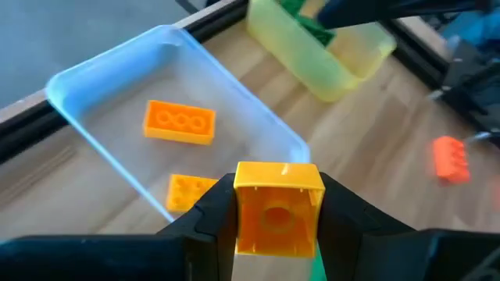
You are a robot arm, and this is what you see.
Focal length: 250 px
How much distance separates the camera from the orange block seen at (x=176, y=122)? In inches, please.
9.6 inches or so.
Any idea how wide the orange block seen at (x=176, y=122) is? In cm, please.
I'd put it at 3.6 centimetres.
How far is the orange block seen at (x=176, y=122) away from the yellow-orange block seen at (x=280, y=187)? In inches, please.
About 7.2 inches.
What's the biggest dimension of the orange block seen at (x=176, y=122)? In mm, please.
Somewhere around 66 millimetres.
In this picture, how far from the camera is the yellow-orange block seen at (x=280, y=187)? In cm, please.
Close to 8.4 centimetres.
